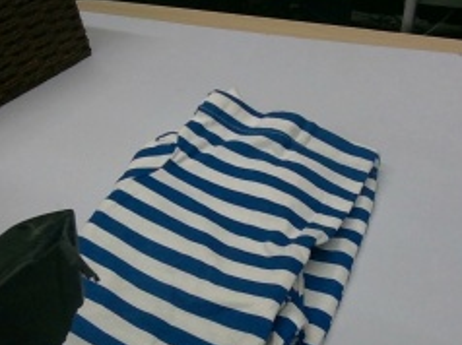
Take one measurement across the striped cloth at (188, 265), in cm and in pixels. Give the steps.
Physical size ≈ 14.5 cm
Endpoints: (85, 227), (332, 319)
Apparent size = √((332 − 85)² + (319 − 227)²) = 264 px
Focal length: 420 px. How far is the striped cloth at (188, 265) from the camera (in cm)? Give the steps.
Depth = focal length × physical size ÷ apparent size = 420 × 14.5 ÷ 264 = 23.1 cm
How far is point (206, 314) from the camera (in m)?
0.201
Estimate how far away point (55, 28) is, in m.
0.427
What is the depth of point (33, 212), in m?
0.287
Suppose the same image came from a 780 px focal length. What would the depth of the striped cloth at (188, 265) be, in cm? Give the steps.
Depth = focal length × physical size ÷ apparent size = 780 × 14.5 ÷ 264 = 42.8 cm
